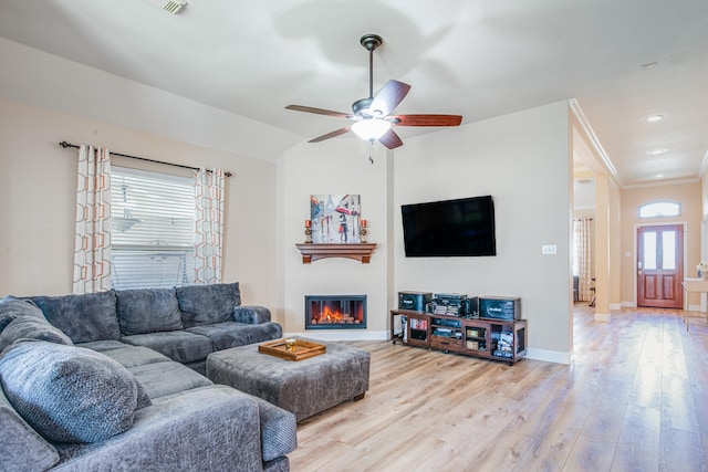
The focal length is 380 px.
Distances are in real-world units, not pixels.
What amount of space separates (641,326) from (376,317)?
465 centimetres

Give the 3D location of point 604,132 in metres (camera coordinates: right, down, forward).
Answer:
(3.48, -1.44, 5.27)

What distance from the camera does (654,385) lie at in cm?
350

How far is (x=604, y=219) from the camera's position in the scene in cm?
730

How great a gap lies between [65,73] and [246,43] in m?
1.76

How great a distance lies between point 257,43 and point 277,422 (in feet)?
9.31

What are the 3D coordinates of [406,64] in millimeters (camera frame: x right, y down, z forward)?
(476, -1552, 3432)

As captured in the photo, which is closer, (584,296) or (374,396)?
(374,396)

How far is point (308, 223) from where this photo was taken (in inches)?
212

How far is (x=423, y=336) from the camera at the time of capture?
16.0ft

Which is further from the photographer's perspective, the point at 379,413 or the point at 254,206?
the point at 254,206

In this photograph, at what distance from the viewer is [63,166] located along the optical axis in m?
3.68

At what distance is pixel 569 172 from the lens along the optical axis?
423cm

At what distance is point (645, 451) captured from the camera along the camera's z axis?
7.59 ft

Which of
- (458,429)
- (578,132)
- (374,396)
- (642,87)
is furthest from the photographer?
(578,132)

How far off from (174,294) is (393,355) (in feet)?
8.43

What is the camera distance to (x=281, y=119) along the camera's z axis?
483 centimetres

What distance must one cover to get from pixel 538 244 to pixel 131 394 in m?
4.27

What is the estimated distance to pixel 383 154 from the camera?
5555 millimetres

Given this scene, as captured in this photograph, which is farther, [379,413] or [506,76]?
[506,76]

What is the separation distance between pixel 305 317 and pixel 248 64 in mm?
3345

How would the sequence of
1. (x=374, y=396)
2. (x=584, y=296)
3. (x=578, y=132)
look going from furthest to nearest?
(x=584, y=296), (x=578, y=132), (x=374, y=396)

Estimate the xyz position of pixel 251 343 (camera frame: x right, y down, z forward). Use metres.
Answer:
(-1.04, 1.09, 3.84)
